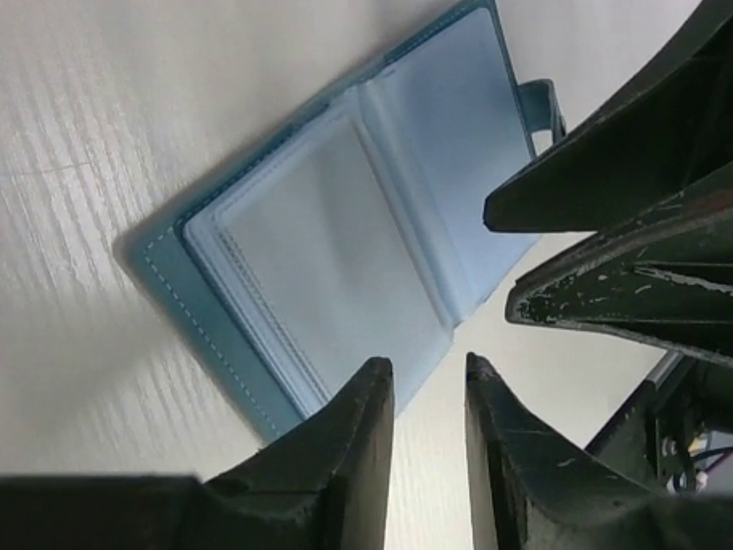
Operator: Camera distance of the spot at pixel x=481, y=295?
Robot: The camera is 24.2 centimetres from the spot at pixel x=481, y=295.
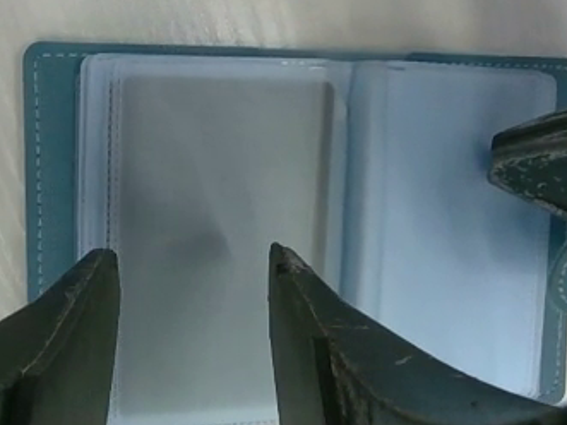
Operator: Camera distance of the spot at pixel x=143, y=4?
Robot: The camera is 15.9 centimetres from the spot at pixel x=143, y=4.
